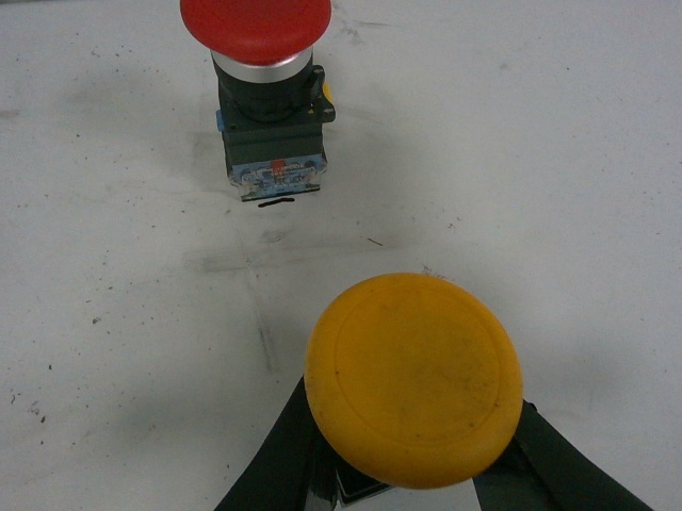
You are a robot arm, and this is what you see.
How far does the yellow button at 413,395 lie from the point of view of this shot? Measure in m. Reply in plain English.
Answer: The depth of the yellow button at 413,395 is 0.07 m.
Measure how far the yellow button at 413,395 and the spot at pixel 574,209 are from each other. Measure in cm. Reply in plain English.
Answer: Measured point to point, the yellow button at 413,395 and the spot at pixel 574,209 are 15 cm apart.
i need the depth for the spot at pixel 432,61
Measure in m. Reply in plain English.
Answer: The distance from the camera to the spot at pixel 432,61 is 0.21 m.
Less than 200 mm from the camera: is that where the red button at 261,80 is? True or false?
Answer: true
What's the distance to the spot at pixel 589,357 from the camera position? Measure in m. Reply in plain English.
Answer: The spot at pixel 589,357 lies at roughly 0.16 m from the camera.
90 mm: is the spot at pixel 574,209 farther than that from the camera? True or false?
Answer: true
